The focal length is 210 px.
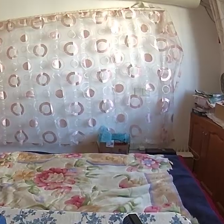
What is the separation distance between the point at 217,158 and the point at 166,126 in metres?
0.688

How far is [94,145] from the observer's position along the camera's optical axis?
2164 millimetres

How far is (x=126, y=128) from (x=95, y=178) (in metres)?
1.102

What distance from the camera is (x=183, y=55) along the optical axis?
213.8 cm

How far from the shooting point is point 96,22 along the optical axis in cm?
202.7

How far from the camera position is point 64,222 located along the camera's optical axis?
0.365 meters

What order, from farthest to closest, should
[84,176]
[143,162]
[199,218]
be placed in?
[143,162] → [84,176] → [199,218]

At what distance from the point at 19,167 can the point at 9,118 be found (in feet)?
3.360

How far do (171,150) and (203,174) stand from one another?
0.422 metres

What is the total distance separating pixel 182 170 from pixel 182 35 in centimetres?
152.4

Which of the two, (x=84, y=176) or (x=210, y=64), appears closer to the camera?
(x=84, y=176)

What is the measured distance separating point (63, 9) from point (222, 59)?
1765 mm

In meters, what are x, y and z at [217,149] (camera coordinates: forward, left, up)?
(1.663, -0.955, -0.266)

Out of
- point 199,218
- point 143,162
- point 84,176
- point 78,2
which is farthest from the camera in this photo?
point 78,2

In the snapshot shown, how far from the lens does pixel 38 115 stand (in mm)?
2081

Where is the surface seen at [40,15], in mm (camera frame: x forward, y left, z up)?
(1973, 678, 1072)

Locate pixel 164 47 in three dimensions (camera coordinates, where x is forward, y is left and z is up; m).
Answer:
(2.095, -0.573, 0.697)

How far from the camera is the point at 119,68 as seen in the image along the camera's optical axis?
2101 mm

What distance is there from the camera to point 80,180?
1099mm

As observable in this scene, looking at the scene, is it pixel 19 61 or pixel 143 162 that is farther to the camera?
pixel 19 61

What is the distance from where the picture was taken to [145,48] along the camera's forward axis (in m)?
2.083

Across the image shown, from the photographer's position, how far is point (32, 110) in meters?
2.070
